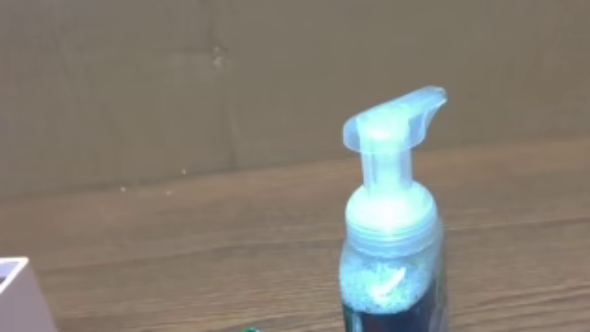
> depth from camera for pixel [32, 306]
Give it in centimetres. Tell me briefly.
The camera sees pixel [32, 306] at a depth of 32.3 cm.
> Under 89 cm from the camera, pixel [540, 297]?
yes
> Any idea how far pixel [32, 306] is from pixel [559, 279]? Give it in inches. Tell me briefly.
The distance separating pixel [32, 306] and pixel [559, 279] is roughly 13.0 in.
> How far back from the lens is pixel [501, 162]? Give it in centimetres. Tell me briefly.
The camera sees pixel [501, 162] at a depth of 57.7 cm.
